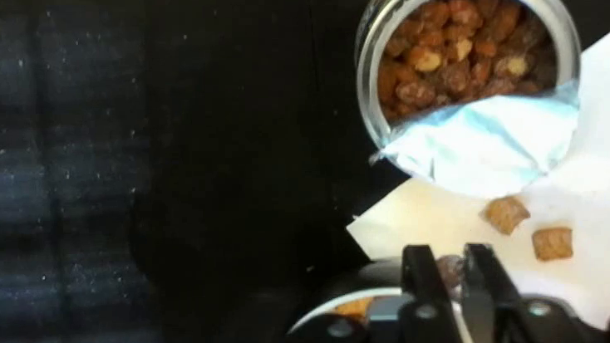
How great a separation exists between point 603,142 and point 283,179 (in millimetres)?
166

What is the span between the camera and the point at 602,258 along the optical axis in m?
0.327

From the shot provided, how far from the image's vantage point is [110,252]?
34.4 centimetres

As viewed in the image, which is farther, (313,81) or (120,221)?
(120,221)

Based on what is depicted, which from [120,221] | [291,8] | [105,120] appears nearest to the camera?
[291,8]

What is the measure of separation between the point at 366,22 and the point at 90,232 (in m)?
0.190

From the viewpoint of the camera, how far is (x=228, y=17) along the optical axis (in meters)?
0.294

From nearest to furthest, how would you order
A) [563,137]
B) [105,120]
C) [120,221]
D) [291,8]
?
[563,137] < [291,8] < [105,120] < [120,221]

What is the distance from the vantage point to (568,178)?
31.2cm

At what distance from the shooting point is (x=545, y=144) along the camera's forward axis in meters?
0.200

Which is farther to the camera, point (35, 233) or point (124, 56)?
point (35, 233)

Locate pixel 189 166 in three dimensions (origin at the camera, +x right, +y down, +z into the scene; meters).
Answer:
(-0.060, -0.002, 0.323)

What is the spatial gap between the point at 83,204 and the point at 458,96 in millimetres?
205

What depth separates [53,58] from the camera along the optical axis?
0.306 metres

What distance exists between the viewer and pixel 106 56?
11.99 inches

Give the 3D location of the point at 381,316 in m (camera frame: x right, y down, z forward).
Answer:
(0.017, 0.033, 0.135)

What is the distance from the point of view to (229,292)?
1.147 ft

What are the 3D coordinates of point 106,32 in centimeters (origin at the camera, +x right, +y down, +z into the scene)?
(-9.3, -6.5, 30.0)

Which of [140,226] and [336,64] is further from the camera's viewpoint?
[140,226]

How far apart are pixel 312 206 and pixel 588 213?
148 millimetres

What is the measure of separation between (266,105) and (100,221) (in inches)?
4.47

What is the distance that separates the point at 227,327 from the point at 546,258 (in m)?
0.187

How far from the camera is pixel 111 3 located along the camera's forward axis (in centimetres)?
29.5
